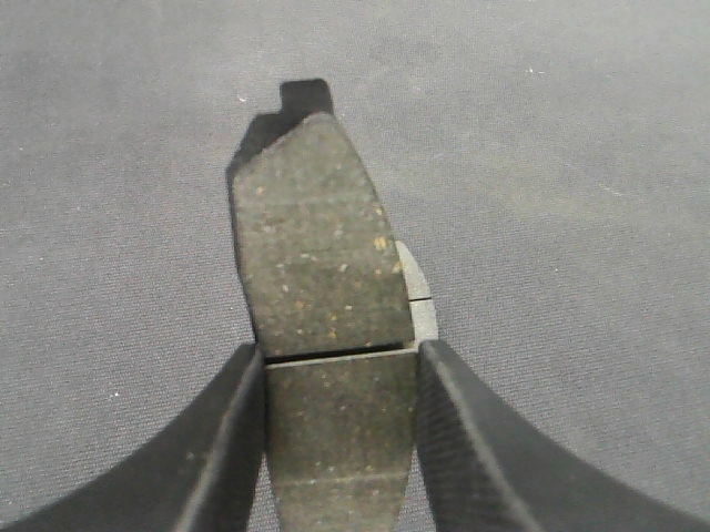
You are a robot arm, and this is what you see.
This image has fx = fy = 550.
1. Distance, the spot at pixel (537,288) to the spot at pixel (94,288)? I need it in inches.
12.0 inches
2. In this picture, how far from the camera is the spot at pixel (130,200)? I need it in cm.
40.4 centimeters
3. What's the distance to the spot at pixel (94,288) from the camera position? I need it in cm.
36.2 centimeters
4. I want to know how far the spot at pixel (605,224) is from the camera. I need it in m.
0.434 meters
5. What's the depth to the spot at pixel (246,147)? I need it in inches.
4.6 inches
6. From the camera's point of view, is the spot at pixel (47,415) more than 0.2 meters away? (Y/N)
Y
